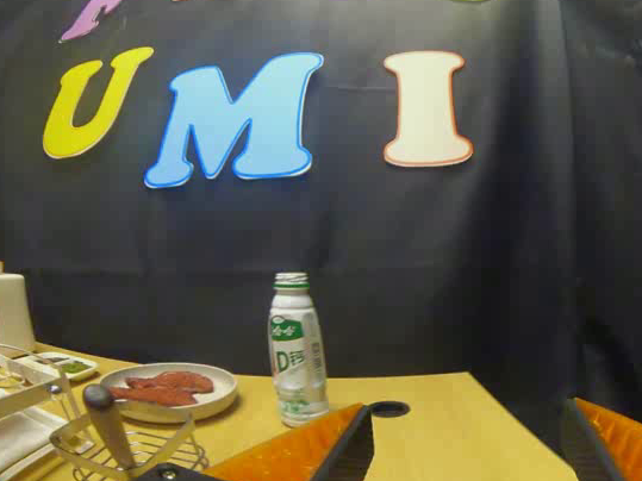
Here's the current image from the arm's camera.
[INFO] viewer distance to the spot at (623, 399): 430 millimetres
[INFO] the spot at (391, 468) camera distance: 254 millimetres
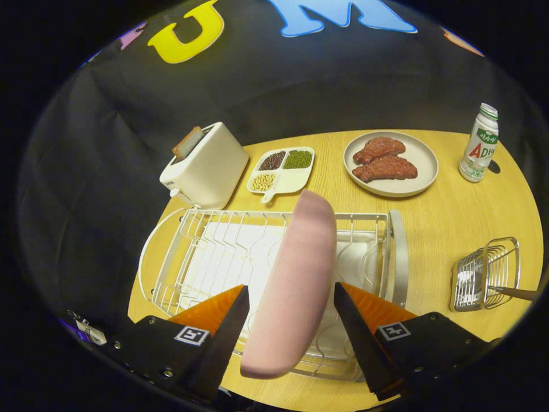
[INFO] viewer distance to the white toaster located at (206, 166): 384 millimetres
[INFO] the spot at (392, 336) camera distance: 52 millimetres
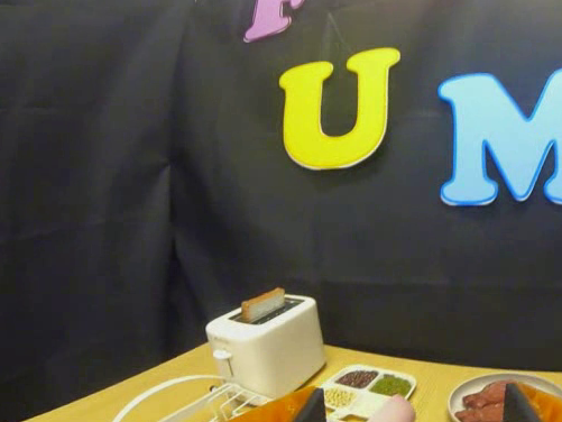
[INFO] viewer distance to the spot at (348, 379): 596 millimetres
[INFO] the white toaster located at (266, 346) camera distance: 554 millimetres
